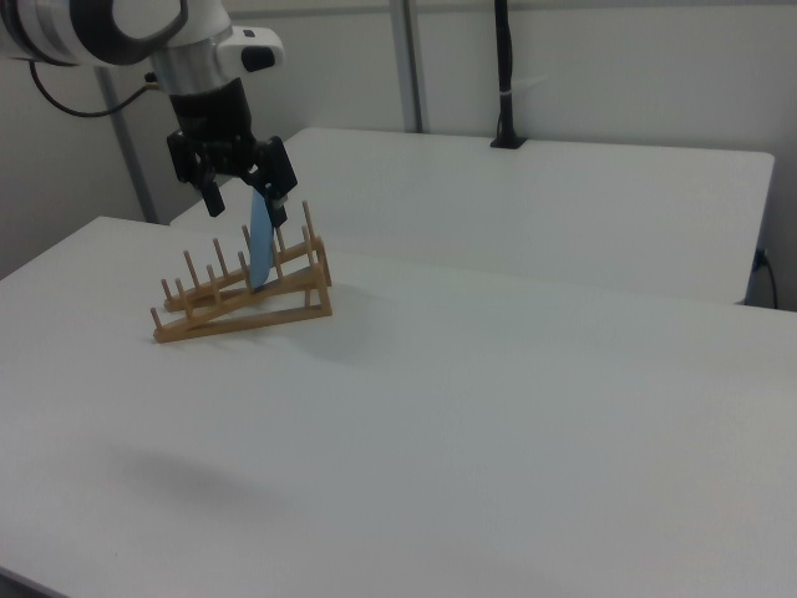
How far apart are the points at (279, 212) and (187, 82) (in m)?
0.171
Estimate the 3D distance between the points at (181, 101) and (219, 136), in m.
0.051
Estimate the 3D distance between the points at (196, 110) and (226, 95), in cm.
3.4
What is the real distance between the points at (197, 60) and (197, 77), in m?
0.017
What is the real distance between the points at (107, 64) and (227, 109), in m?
0.140
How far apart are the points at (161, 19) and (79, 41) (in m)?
0.072
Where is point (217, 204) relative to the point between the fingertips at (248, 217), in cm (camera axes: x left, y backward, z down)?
3.9, -1.3, -1.6
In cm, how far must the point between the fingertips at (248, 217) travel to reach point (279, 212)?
6.0
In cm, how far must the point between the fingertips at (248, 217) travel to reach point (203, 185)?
6.2
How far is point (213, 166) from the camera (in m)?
0.837
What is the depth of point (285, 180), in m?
0.822
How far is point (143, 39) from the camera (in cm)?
64.7
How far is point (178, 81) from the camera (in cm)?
73.7
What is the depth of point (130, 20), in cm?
63.5
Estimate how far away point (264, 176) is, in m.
0.835
